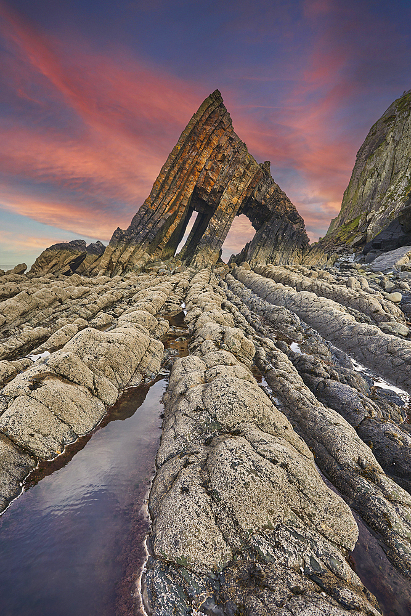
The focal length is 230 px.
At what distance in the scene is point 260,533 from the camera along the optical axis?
569cm

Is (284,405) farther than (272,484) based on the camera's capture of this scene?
Yes

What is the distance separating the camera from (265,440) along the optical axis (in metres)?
7.72

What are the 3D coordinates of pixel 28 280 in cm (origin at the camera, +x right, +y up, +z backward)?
(-2650, 411, -3409)

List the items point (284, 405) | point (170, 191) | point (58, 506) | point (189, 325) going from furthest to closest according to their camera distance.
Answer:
point (170, 191) → point (189, 325) → point (284, 405) → point (58, 506)

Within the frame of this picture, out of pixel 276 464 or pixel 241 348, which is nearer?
pixel 276 464

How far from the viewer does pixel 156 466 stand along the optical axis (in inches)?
331

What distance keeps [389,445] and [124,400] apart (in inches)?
490

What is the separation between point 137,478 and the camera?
7.99 metres

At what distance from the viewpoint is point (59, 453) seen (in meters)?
8.64

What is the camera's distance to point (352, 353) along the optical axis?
63.3 feet

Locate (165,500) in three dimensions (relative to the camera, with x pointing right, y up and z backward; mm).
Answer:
(-1154, -5547, -6555)

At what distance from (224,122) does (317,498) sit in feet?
271

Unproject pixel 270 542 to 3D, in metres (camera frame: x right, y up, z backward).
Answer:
(1.60, -5.73, -5.56)

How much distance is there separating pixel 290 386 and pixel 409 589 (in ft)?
25.4

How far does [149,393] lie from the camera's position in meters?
12.8

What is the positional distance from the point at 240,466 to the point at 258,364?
1006 centimetres

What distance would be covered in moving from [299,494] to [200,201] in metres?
74.6

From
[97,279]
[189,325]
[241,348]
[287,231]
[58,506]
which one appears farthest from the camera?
[287,231]

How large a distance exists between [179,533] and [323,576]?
11.3 ft

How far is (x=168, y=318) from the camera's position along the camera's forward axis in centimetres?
2445

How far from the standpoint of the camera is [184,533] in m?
5.68

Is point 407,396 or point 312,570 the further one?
point 407,396
